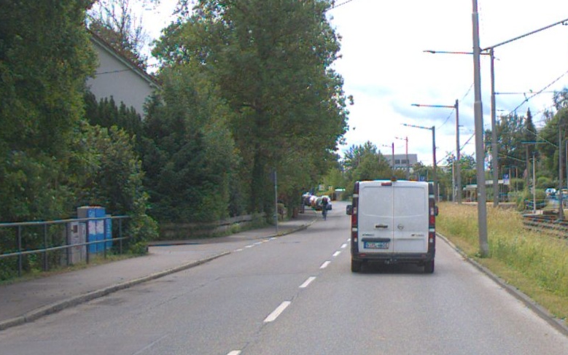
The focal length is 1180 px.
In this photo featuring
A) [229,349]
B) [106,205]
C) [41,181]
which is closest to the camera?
[229,349]

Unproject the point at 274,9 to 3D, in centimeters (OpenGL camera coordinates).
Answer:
(-52, 920, -6810)

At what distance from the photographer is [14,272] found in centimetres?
2742

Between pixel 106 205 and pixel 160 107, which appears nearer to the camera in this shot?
pixel 106 205

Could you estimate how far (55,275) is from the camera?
2741 centimetres

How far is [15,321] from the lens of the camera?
1706cm

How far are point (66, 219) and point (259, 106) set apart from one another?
41451 millimetres

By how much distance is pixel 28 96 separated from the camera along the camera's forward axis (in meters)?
30.6

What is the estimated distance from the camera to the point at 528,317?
51.8ft

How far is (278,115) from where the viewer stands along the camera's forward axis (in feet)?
233

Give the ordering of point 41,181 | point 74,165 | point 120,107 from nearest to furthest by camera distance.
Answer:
point 41,181 → point 74,165 → point 120,107

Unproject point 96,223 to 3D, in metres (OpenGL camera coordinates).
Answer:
(-5.25, -1.24, -34.13)

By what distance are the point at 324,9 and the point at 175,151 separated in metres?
19.0

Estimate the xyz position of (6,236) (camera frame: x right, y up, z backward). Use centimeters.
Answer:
(-603, -124, -2672)

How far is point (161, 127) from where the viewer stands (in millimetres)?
55988

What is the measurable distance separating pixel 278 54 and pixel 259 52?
53.9 inches

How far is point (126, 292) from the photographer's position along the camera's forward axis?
2260cm

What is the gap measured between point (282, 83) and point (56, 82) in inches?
1683

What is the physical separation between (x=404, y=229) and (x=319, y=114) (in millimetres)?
44193

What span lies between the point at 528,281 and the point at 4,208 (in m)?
12.2

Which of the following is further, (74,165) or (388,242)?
(74,165)

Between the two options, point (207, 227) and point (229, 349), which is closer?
point (229, 349)

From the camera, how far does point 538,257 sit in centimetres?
2239
